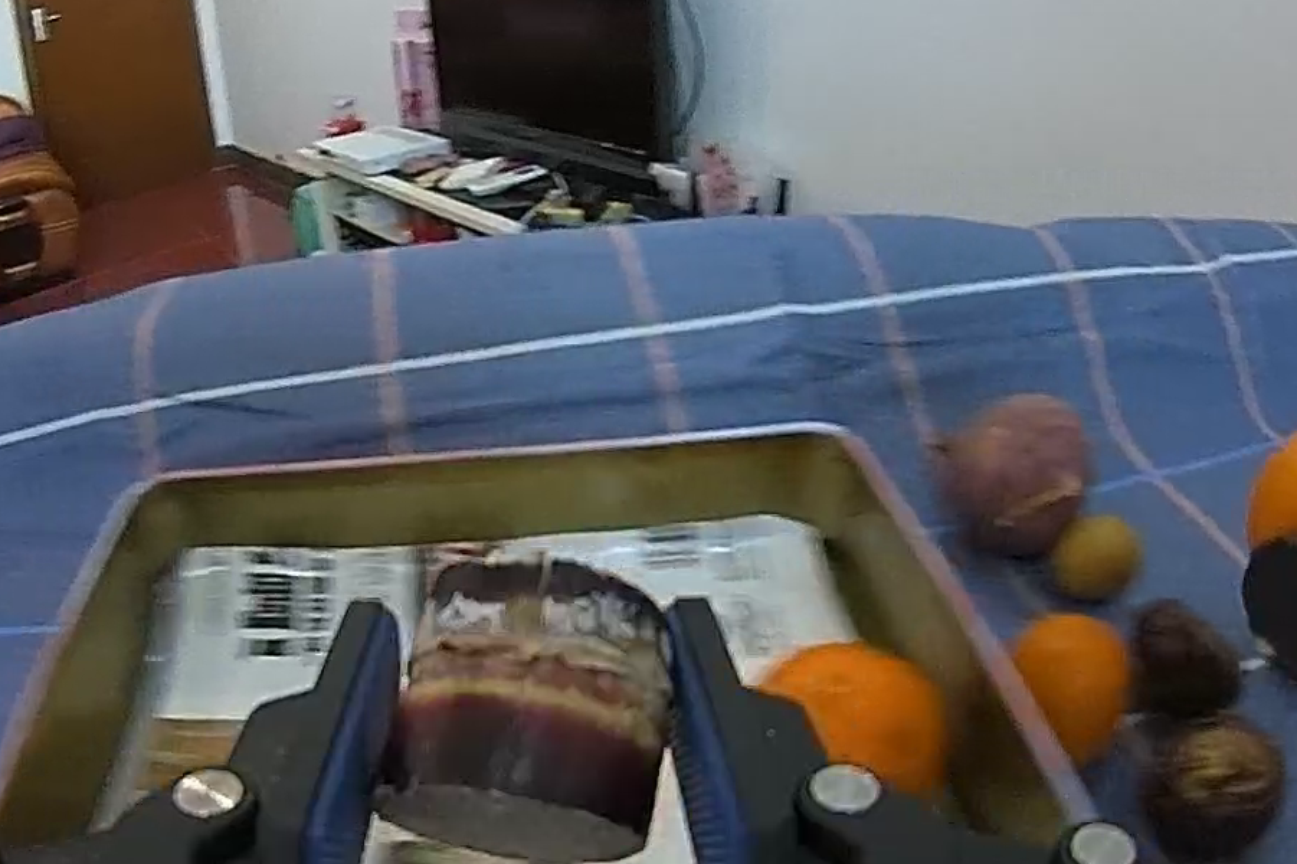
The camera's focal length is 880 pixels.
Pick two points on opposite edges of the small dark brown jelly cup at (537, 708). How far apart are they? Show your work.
Physical size: about 3.1 cm
Edges: (405, 682), (669, 734)
Size in pixels = sqrt((669 - 405)^2 + (734 - 682)^2) = 269 px
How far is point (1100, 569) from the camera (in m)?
0.213
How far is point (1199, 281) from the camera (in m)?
0.304
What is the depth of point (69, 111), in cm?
352.4
